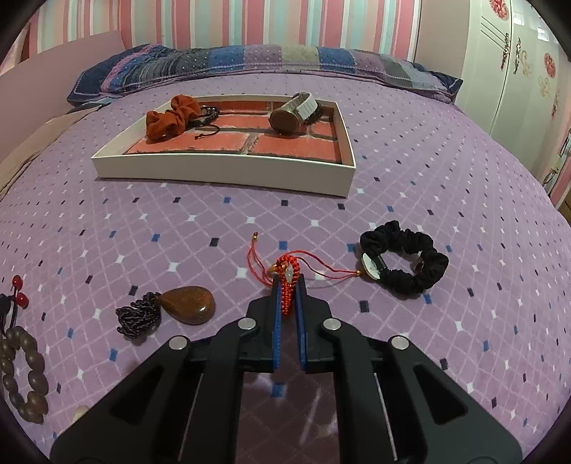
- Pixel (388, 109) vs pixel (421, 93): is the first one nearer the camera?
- yep
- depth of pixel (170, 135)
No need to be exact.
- The depth is 30 centimeters.
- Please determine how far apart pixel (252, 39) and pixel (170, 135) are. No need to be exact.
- Around 139 centimeters, point to point.
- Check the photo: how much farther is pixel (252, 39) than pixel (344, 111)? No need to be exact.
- It's 69 centimeters farther away.
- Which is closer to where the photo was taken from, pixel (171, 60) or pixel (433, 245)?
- That's pixel (433, 245).
